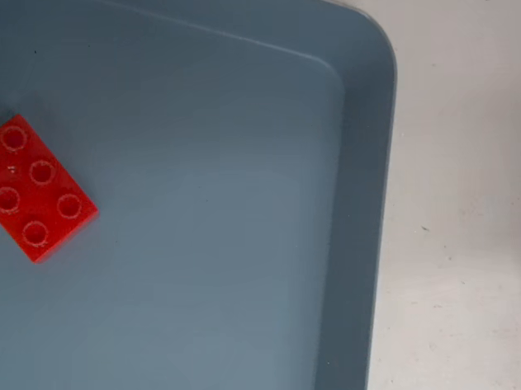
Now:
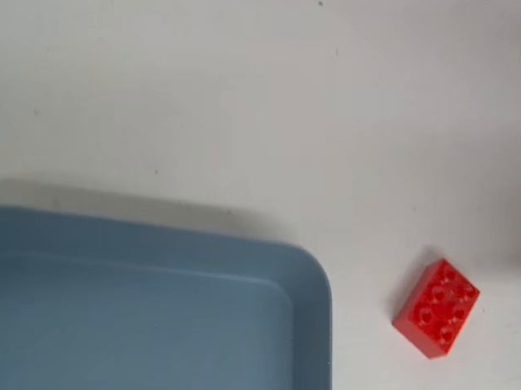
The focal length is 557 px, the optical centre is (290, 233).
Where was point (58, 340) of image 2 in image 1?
[85, 92]
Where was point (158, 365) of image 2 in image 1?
[195, 135]
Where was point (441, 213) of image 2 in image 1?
[515, 8]
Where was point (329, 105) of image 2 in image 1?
out of view
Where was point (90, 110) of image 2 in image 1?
out of view
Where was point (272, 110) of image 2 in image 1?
out of view
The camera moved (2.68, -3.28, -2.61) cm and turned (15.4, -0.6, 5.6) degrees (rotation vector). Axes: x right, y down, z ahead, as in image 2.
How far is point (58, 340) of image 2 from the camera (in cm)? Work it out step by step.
Same point in image 1: (85, 92)
Lens distortion: small, but non-square pixels can throw off triangulation
Depth ≈ 28.2 cm
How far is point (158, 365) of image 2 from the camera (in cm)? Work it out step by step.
Same point in image 1: (195, 135)
Lens distortion: small, but non-square pixels can throw off triangulation
Depth ≈ 29.3 cm
